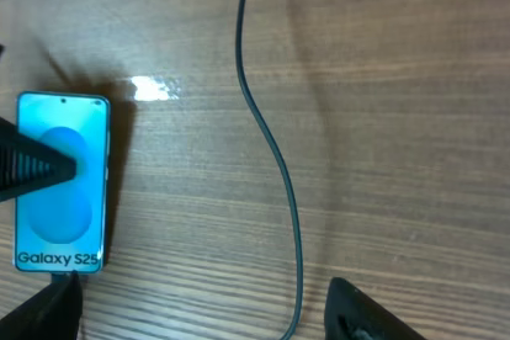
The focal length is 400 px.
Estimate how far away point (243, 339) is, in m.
0.28
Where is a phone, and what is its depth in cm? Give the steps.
Pixel: (63, 118)
Endpoints: (59, 271), (64, 93)
Size in the image = sqrt((64 - 59)^2 + (271 - 93)^2) = 178 px
True size ≈ 13.8 cm
Depth = focal length * true size / size in the image = 400 * 13.8 / 178 = 31.0 cm
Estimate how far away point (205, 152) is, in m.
0.30
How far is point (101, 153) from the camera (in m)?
0.31
